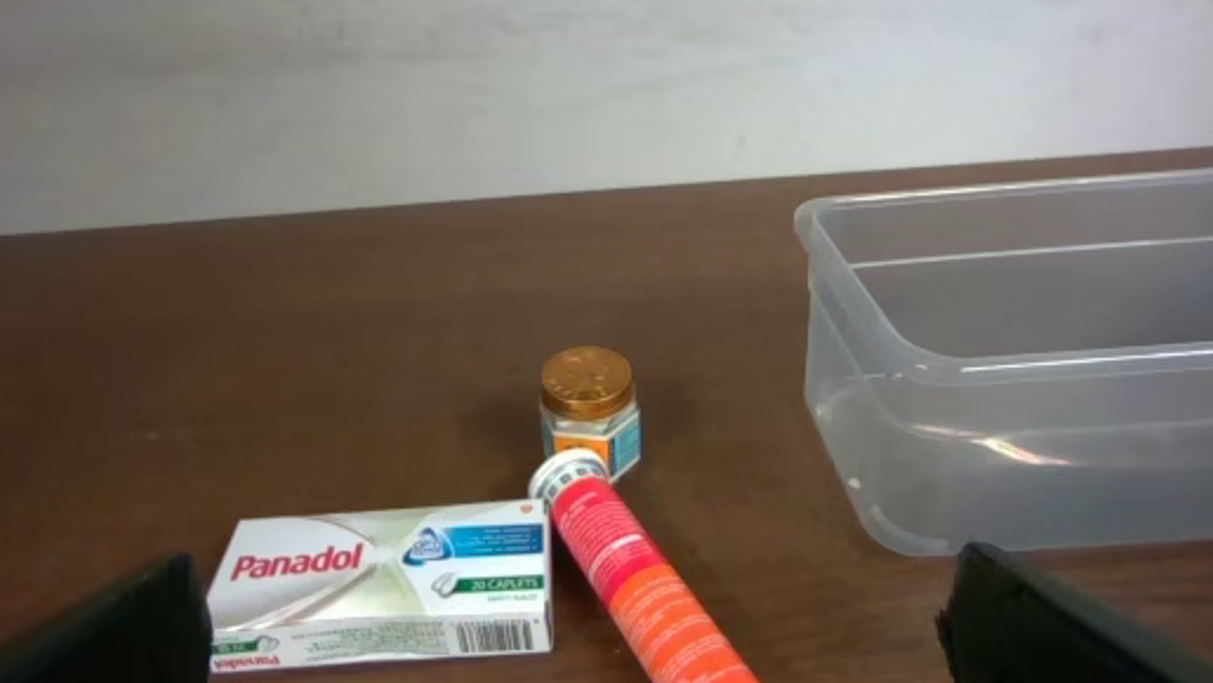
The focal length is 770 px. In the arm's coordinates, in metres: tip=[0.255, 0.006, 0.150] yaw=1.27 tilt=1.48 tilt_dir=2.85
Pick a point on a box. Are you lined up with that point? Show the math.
Box: pixel (401, 585)
Spot straight below the gripper: below the image
Error right in the image ≈ -0.069 m
Error up in the image ≈ 0.115 m
Image right, in the arm's axes = (cos(yaw), sin(yaw)) = (cos(1.27), sin(1.27)) = (0.296, 0.955)
Image up, in the arm's axes = (-sin(yaw), cos(yaw)) = (-0.955, 0.296)
Move = error right × image right + error up × image up = -0.069 × (0.296, 0.955) + 0.115 × (-0.955, 0.296) = (-0.130, -0.032) m
Goal = tip + move = (0.255, 0.006) + (-0.130, -0.032) = (0.125, -0.026) m
Length of the move = √((-0.130)² + (-0.032)²) = 0.134 m
Lined up (within 0.02 m)? 0.134 ≥ 0.02, so no
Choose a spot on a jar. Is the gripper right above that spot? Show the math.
Jar: pixel (590, 410)
Spot straight below the gripper: below the image
Error right in the image ≈ -0.002 m
Error up in the image ≈ 0.187 m
Image right, in the arm's axes = (cos(yaw), sin(yaw)) = (cos(1.27), sin(1.27)) = (0.296, 0.955)
Image up, in the arm's axes = (-sin(yaw), cos(yaw)) = (-0.955, 0.296)
Move = error right × image right + error up × image up = -0.002 × (0.296, 0.955) + 0.187 × (-0.955, 0.296) = (-0.179, 0.053) m
Goal = tip + move = (0.255, 0.006) + (-0.179, 0.053) = (0.076, 0.059) m
Length of the move = √((-0.179)² + 0.053²) = 0.187 m
Lined up (within 0.02 m)? 0.187 ≥ 0.02, so no
